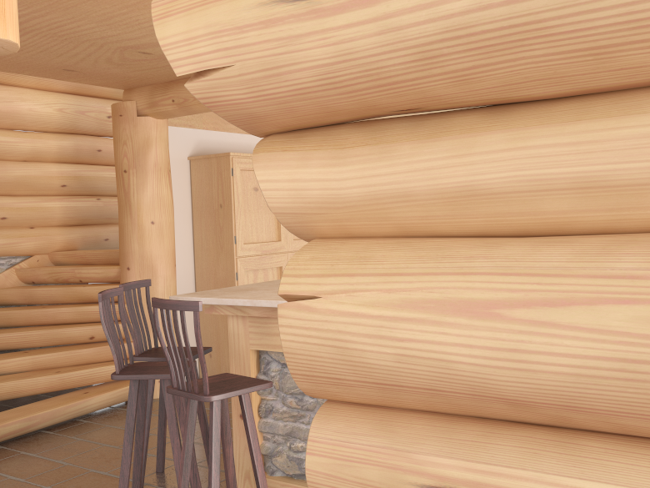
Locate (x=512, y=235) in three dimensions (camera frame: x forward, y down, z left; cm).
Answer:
(184, -2, -46)

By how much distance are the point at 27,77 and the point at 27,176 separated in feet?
3.37

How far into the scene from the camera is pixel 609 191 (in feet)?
5.38

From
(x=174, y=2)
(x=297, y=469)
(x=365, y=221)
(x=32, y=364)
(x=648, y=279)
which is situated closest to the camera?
(x=648, y=279)

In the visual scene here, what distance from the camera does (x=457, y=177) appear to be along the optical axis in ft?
5.94

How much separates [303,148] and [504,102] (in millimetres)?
570

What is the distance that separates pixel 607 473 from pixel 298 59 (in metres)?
1.21

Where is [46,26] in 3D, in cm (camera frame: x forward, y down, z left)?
(481, -144, 185)

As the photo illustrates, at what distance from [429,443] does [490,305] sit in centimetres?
40

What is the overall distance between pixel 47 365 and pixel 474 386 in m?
5.78

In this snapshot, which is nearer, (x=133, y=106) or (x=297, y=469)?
(x=297, y=469)

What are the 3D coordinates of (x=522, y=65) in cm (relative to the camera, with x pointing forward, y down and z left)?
(168, -40, -44)

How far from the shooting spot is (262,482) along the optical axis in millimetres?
3836

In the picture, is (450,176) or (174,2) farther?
(174,2)

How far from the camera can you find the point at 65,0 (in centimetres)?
428

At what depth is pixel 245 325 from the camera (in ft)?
14.1

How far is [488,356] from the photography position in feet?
5.47

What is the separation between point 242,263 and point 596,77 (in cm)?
622

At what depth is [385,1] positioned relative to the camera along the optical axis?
1738 mm

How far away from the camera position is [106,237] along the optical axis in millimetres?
8397

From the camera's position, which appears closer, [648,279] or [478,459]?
[648,279]

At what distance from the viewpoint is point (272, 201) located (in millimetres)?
2130

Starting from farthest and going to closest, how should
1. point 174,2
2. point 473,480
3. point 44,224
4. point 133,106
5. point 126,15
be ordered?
point 44,224 > point 133,106 > point 126,15 > point 174,2 > point 473,480
